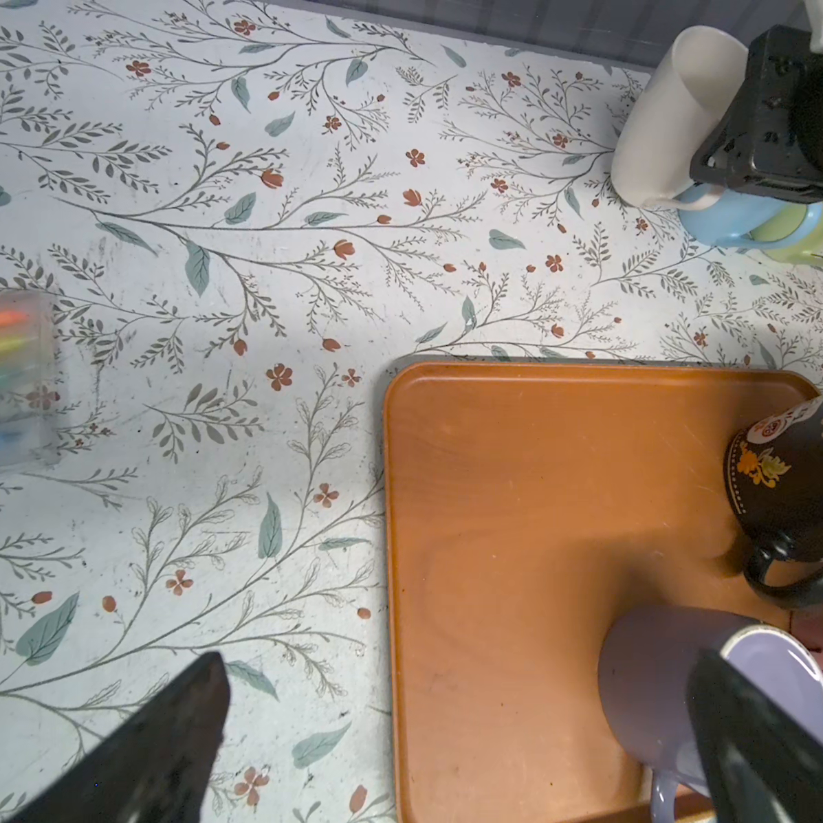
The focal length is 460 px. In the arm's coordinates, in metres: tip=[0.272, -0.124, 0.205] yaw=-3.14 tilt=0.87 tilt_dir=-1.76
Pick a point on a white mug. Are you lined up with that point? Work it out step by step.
White mug: at (676, 113)
Where the gripper would land, going straight down: (377, 639)
Gap right in the picture ≈ 0.189 m
Gap up in the picture ≈ 0.326 m
Picture right, in the arm's axes = (cos(yaw), sin(yaw)) = (cos(-3.14), sin(-3.14)) = (-1.000, -0.002)
Picture up, in the arm's axes = (-sin(yaw), cos(yaw)) = (0.002, -1.000)
Move = gap right * picture right + gap up * picture up = 0.189 * (-1.000, -0.002) + 0.326 * (0.002, -1.000) = (-0.188, -0.326) m
Goal = tip + move = (0.272, -0.124) + (-0.188, -0.326) = (0.084, -0.450) m
Distance to move = sqrt((-0.188)^2 + (-0.326)^2) = 0.376 m
Lined up (within 0.02 m)? 0.376 >= 0.02, so no
